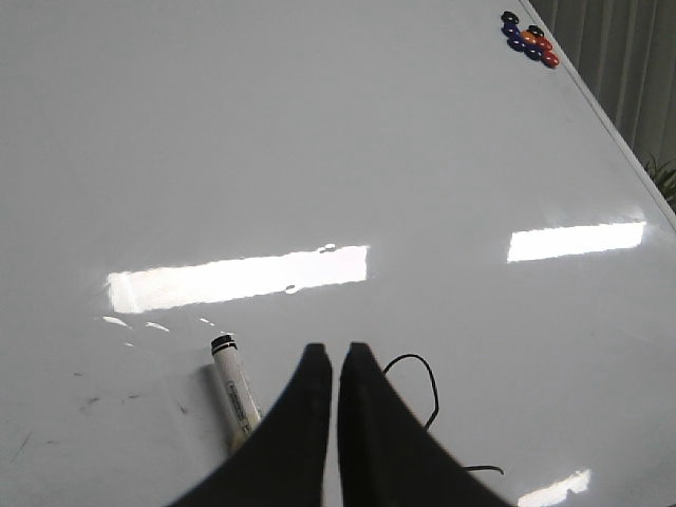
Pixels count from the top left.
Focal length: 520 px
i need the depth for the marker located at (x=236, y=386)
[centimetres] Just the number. 33.1
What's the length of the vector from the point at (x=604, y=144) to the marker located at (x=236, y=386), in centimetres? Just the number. 58.6
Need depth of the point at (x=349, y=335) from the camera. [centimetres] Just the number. 39.0
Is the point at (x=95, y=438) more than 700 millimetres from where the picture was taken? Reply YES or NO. NO
